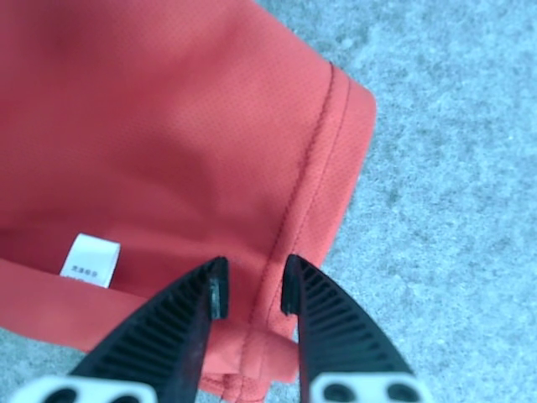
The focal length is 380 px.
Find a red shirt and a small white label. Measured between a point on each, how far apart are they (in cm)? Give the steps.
Red shirt: at (169, 142), depth ≈ 12.9 cm
Small white label: at (91, 260), depth ≈ 13.3 cm
Gap in the image plane ≈ 4.9 cm
Depth gap = 13.3 - 12.9 = 0.4 cm
Distance = sqrt(gap in the image plane^2 + depth gap^2) = sqrt(4.9^2 + 0.4^2) = 4.9 cm
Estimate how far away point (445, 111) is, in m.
0.147
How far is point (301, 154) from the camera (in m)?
0.133
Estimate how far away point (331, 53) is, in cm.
14.4
